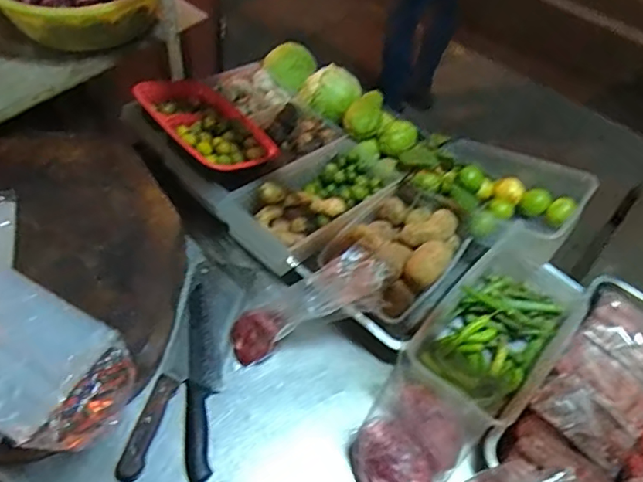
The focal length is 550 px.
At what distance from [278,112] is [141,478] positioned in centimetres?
59.7

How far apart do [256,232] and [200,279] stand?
11.9cm

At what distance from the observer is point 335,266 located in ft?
2.352

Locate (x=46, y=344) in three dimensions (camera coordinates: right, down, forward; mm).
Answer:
(-323, 121, 643)

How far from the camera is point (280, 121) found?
937mm

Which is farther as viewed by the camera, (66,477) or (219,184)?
(219,184)

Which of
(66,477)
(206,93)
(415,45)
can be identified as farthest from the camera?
(415,45)

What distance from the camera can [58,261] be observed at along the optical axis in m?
0.717

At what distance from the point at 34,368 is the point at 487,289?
0.615 metres

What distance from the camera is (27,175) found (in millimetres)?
781

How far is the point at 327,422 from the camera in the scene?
729mm

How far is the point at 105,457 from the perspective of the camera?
0.668 m

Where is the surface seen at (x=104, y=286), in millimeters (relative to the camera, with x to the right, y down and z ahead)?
(-276, 58, 698)

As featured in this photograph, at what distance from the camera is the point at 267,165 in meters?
0.835

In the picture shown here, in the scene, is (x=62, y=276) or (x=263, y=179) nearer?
(x=62, y=276)

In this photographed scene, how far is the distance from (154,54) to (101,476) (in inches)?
26.98

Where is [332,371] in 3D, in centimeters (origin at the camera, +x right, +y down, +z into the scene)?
(1.6, 18.3, 76.8)

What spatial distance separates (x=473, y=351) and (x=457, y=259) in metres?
0.146

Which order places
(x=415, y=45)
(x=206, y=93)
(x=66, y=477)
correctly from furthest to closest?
(x=415, y=45)
(x=206, y=93)
(x=66, y=477)

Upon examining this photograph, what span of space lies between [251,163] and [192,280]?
204mm

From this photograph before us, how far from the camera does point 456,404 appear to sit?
676 mm

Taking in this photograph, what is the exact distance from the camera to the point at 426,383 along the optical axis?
0.699m

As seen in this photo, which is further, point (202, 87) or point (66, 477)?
point (202, 87)
